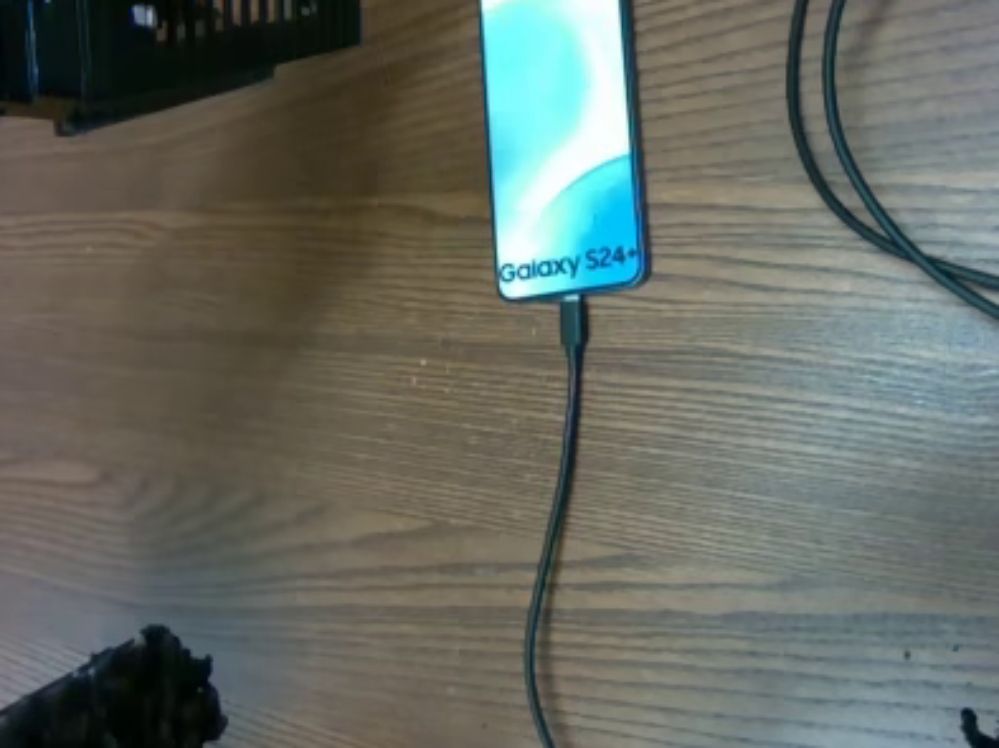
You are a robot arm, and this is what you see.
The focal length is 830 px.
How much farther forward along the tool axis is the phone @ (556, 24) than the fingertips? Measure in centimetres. 33.5
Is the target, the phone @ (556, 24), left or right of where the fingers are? left
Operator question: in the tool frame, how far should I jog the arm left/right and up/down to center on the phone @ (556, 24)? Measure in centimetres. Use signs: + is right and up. (-2.8, 6.3)
